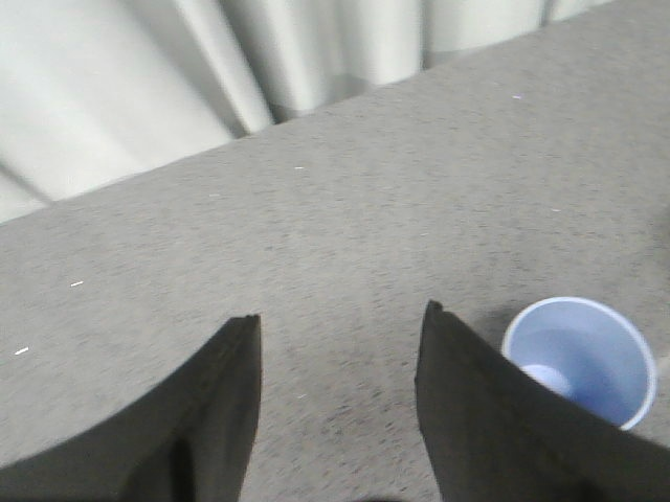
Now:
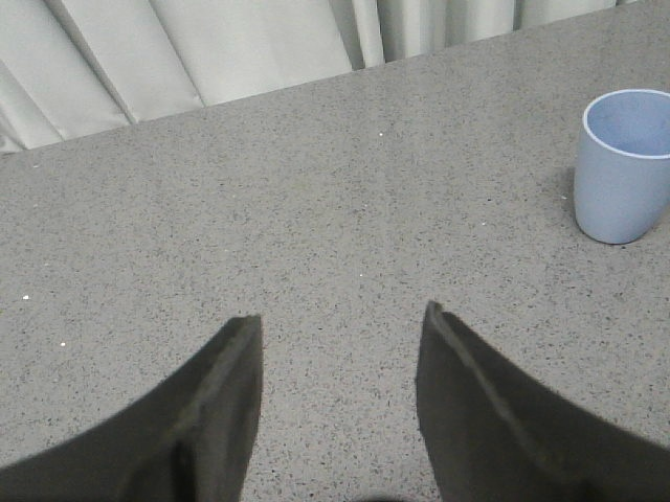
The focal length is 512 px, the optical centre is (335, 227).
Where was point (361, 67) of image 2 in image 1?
[243, 133]
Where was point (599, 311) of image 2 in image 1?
out of view
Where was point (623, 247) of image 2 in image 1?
hidden
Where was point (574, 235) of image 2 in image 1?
hidden
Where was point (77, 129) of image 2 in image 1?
out of view
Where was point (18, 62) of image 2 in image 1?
out of view
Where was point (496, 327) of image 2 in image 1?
out of view
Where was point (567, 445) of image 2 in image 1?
on the gripper
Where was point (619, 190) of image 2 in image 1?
hidden
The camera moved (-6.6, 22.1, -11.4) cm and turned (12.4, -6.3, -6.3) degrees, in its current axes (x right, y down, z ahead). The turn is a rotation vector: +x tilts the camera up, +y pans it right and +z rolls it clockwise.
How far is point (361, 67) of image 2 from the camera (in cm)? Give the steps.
Match in image 1: (243, 133)
Lens distortion: small
With the camera's turn undone = (243, 133) rotated by (-12.4, 6.3, 6.3) degrees = (306, 239)
Parallax in y = 239 - 67 = 172 px
Pixels from centre = 239 - 227 = 12 px
Depth = (focal length * move down - pixels from centre * move ahead) / parallax = (512 * 22.1 - 12 * (-11.4)) / 172 = (11315.2 - (-136.8)) / 172 = 11452 / 172 = 66.6 cm
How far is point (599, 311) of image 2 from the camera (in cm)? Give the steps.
Match in image 1: out of view, so can't triangulate
Estimated depth ~ 38.5 cm
